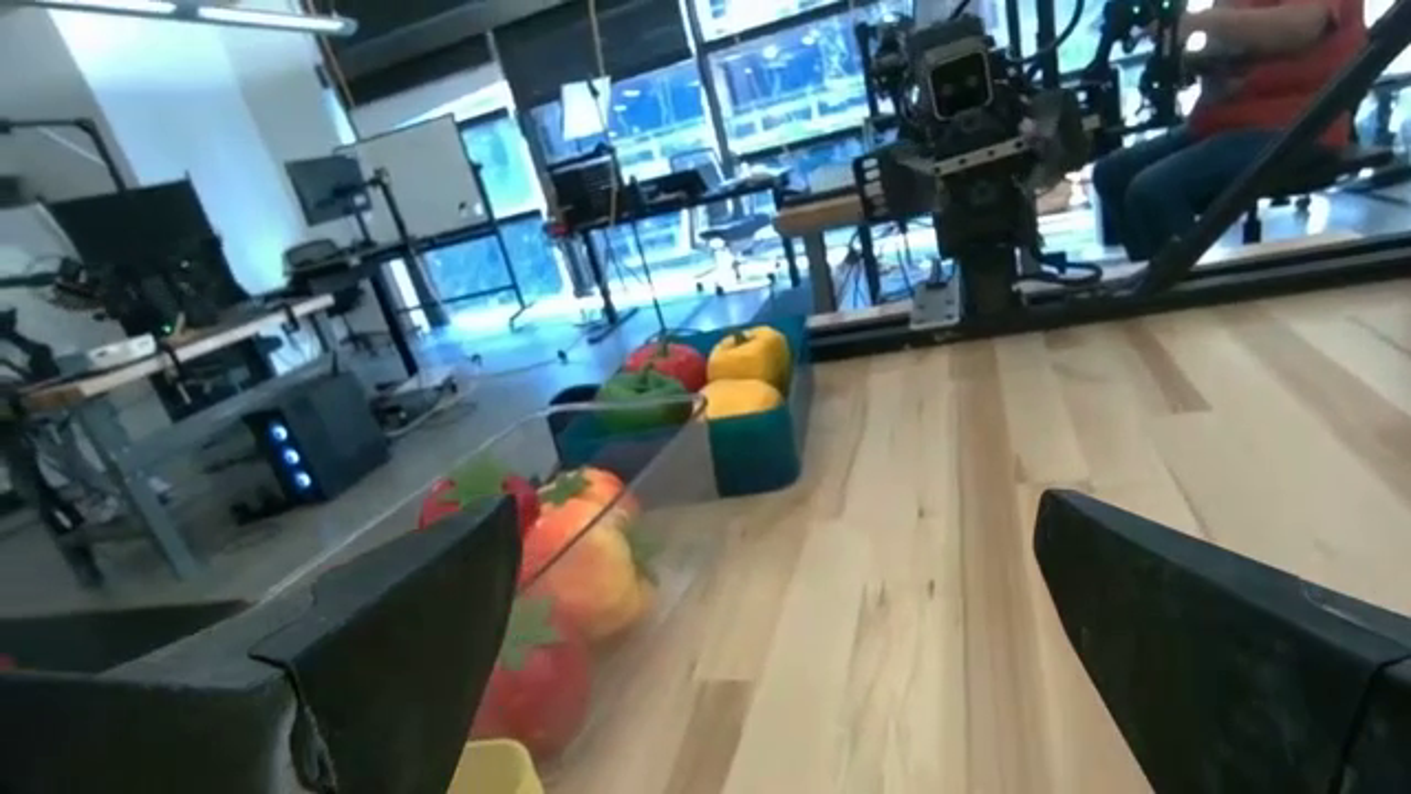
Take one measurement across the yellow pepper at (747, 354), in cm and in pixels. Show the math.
Real size ≈ 7.1 cm
Opposite edges: (712, 349), (790, 361)
Apparent size = √((790 - 712)² + (361 - 349)²) = 79 px
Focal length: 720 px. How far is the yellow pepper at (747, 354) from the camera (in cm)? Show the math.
Depth = focal length × real size / apparent size = 720 × 7.1 / 79 = 64.7 cm
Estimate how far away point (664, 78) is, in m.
4.23
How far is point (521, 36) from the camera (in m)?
4.33
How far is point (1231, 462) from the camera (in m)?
0.42
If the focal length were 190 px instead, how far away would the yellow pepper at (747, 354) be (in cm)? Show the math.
Depth = focal length × real size / apparent size = 190 × 7.1 / 79 = 17.1 cm
